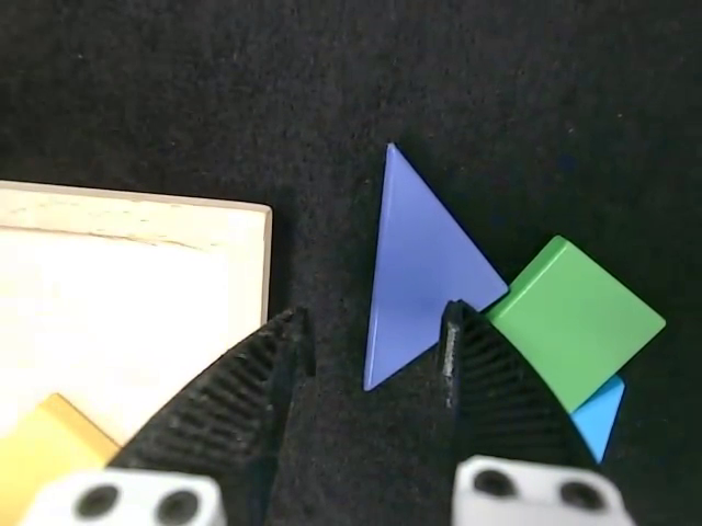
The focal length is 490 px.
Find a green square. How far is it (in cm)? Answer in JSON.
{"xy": [577, 319], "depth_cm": 12.7}
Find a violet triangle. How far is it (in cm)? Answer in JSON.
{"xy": [422, 270], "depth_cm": 12.5}
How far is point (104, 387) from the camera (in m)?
0.14
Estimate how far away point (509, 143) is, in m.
0.12
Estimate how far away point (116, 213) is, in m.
0.13
